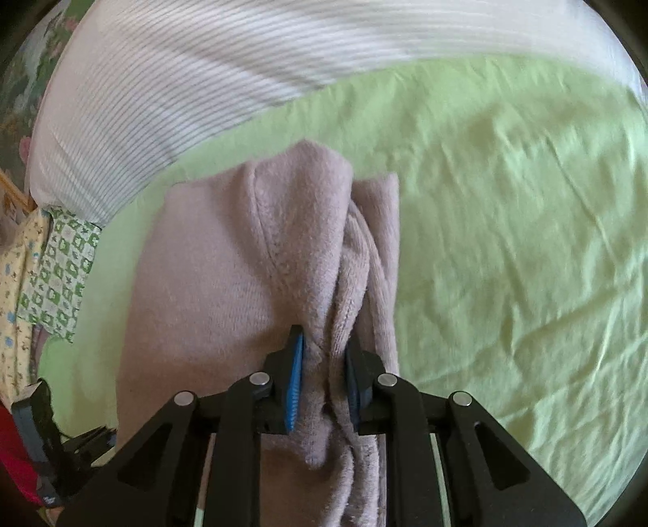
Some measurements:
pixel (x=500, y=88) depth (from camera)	16.9 centimetres
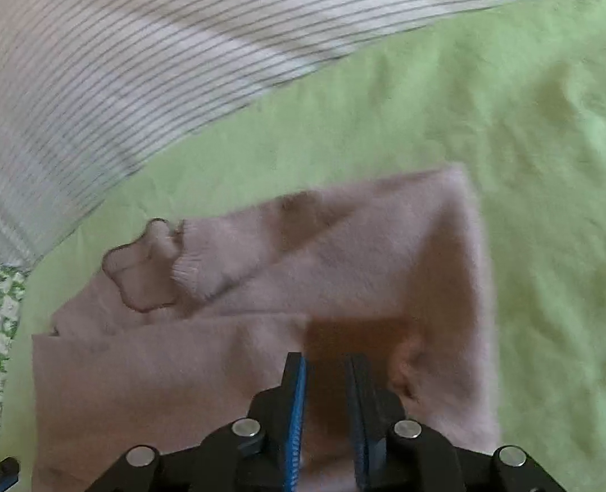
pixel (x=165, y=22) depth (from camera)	24.2 centimetres
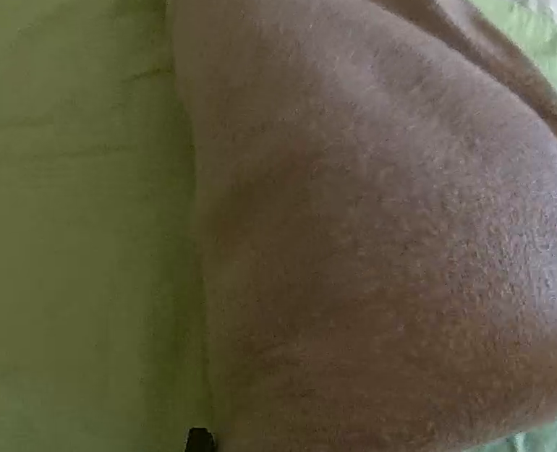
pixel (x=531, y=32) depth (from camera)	42.0 centimetres
